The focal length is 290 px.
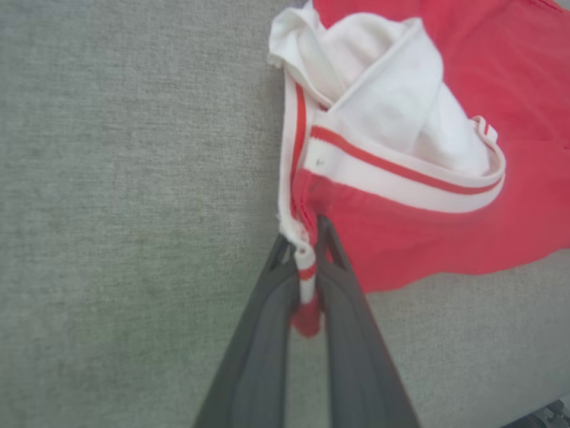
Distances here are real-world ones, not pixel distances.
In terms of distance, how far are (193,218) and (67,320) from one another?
0.191ft

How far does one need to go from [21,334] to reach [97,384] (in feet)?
0.107

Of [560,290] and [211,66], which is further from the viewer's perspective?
[560,290]

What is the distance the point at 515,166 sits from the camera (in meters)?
0.168

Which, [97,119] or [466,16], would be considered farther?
[466,16]

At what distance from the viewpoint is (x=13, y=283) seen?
113mm

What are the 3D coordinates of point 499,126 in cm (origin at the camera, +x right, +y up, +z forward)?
(14.2, 5.8, 17.5)

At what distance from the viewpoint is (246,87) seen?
0.474 ft

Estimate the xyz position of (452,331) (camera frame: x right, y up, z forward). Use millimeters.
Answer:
(95, -67, 157)

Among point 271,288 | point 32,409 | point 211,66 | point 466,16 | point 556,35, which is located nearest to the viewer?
point 271,288

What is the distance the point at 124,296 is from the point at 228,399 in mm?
84

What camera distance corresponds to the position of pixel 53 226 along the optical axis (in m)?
0.118

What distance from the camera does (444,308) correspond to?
0.156m

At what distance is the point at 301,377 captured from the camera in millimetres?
136

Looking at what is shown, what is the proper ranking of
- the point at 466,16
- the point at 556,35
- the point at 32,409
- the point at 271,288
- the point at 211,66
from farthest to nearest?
the point at 556,35 → the point at 466,16 → the point at 211,66 → the point at 32,409 → the point at 271,288

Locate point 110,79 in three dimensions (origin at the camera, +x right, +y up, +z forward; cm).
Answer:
(-7.6, 5.8, 13.1)

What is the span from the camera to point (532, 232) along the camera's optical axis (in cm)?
17.0

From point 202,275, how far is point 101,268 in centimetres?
3.7

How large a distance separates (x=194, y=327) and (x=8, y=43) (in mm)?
144

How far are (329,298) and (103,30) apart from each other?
0.505 ft

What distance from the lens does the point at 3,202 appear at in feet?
0.380

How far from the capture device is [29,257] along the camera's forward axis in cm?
11.5
